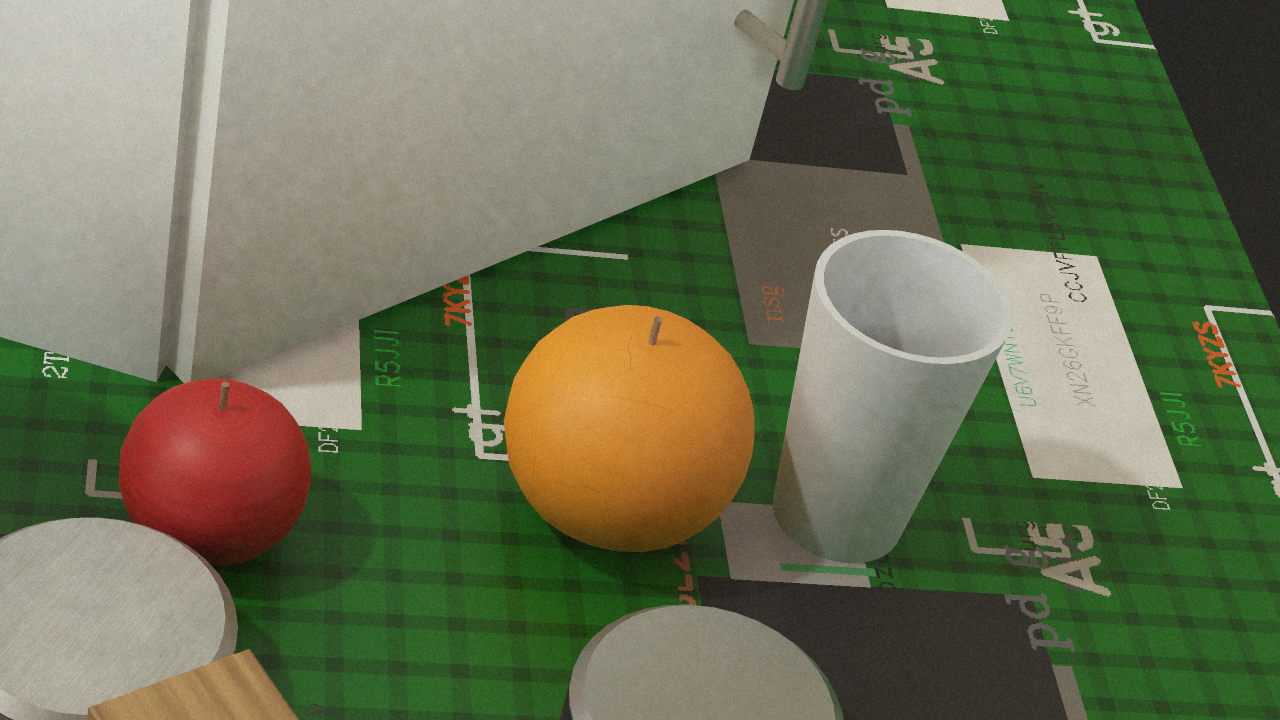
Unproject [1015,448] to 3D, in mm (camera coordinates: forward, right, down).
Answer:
(907, 139, 33)

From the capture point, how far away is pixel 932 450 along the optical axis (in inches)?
31.83

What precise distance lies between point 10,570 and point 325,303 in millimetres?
180

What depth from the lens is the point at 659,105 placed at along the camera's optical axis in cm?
93.4

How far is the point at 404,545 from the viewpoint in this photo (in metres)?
0.810

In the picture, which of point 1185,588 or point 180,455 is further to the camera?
point 1185,588

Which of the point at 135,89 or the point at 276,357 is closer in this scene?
the point at 135,89

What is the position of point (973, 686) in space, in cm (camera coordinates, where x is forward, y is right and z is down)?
(81.2, 11.0, 10.8)

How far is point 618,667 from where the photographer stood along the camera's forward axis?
74.1 cm

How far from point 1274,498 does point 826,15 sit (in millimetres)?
319

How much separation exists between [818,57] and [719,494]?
337mm

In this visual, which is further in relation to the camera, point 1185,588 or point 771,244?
point 771,244

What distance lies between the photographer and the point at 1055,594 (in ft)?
2.797

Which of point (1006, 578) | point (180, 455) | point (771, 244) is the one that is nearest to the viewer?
point (180, 455)

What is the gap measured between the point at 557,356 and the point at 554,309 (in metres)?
0.123

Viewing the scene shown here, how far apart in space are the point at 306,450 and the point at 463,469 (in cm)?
7.9

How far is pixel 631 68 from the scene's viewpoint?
906 mm

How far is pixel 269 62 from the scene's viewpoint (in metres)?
0.767

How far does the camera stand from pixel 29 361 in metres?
0.840

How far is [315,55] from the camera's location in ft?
2.558

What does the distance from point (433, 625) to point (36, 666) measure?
13.7cm

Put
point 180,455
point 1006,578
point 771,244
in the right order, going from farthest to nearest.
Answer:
point 771,244
point 1006,578
point 180,455

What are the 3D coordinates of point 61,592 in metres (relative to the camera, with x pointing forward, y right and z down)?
(0.720, -0.170, 0.068)
